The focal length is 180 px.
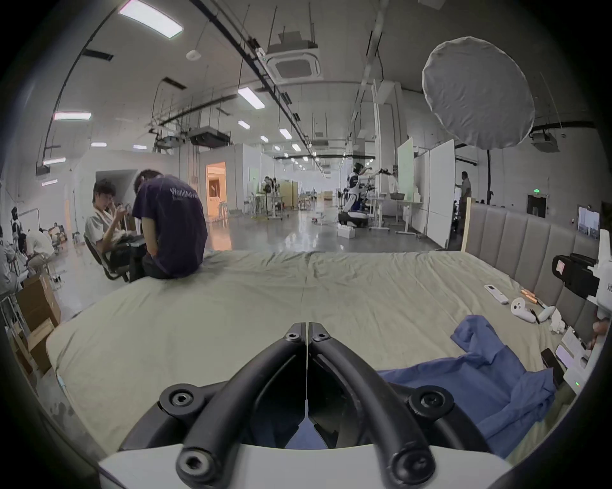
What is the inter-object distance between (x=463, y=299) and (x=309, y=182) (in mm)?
7186

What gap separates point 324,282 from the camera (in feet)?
2.295

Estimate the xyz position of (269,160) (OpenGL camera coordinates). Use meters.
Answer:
(-1.565, 3.597, -7.069)

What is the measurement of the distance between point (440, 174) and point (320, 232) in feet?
8.554

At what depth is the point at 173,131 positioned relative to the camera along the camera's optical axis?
4.653 meters

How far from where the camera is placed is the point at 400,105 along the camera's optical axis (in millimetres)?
4473

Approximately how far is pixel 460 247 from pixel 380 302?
3399mm

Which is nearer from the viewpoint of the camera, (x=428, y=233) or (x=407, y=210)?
(x=428, y=233)

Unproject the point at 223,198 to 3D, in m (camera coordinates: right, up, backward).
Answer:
(-3.355, 1.920, -6.749)

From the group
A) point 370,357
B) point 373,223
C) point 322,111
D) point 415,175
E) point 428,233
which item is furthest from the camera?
point 322,111

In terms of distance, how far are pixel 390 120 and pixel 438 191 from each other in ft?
12.939

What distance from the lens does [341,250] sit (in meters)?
2.659

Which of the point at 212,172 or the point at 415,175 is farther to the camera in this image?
the point at 212,172

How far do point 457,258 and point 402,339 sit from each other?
2.796 ft

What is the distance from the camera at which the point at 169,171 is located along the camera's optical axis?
5599 millimetres

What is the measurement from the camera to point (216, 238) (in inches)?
144.27

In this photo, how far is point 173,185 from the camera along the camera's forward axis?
0.630 m

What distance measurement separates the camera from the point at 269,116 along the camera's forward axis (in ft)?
19.366

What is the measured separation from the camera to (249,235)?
3765mm

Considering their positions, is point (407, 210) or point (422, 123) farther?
point (422, 123)

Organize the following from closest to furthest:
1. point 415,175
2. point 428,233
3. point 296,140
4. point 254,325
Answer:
point 254,325 → point 428,233 → point 415,175 → point 296,140

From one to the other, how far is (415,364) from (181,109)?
26.950 feet

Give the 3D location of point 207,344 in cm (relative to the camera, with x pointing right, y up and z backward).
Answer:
(-24.8, -24.9, -36.9)
